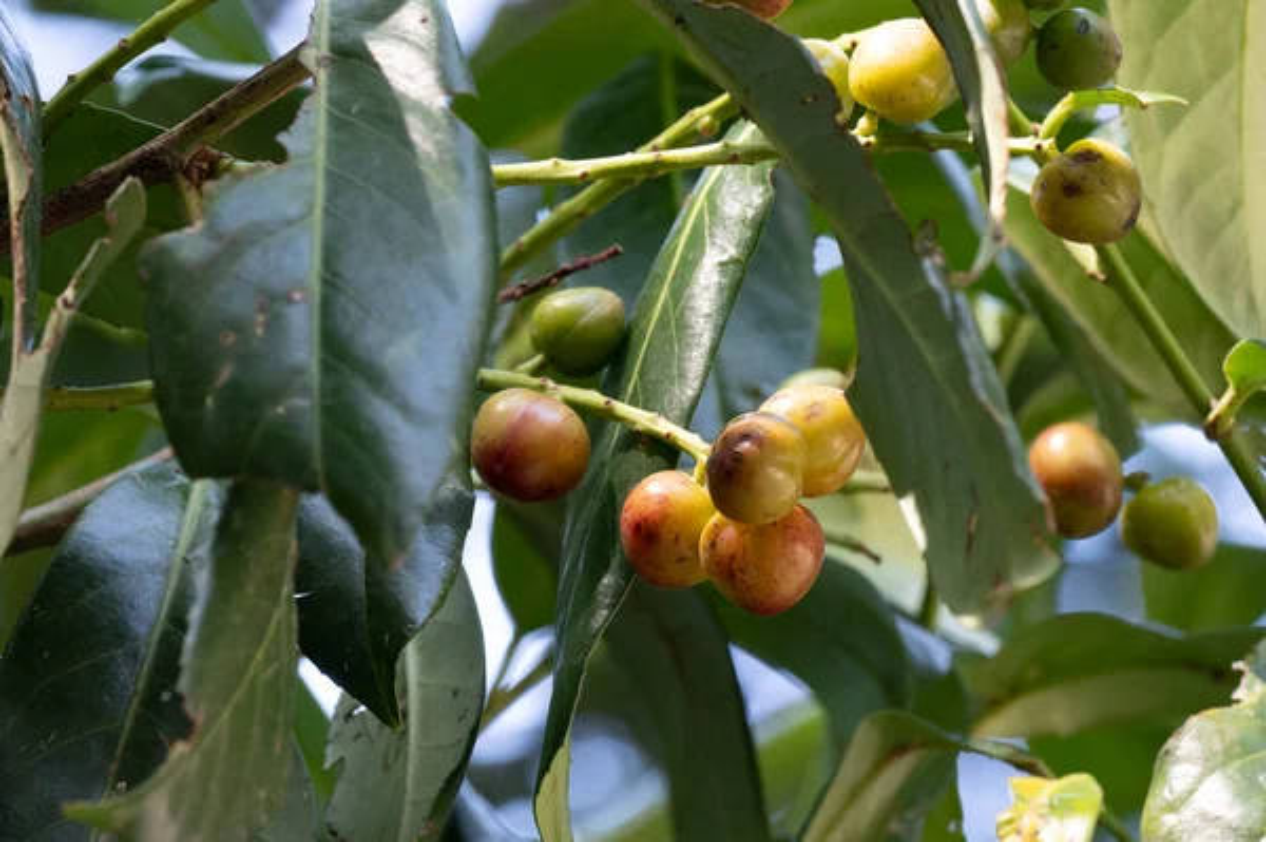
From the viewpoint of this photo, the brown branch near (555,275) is 367 mm away.
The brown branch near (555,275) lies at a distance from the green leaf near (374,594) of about 76 mm.
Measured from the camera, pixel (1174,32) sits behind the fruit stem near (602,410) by 56 mm.
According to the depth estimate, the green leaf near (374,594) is 309 mm from the camera.
